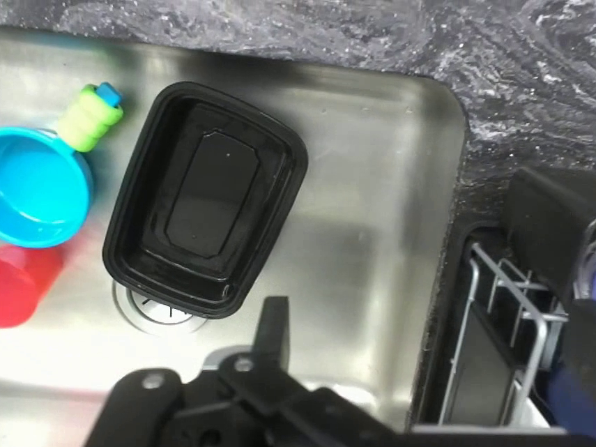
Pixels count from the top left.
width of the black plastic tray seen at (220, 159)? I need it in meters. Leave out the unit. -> 0.158
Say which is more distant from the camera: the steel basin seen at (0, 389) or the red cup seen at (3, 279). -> steel basin
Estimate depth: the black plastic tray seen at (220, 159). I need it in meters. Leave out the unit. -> 0.536
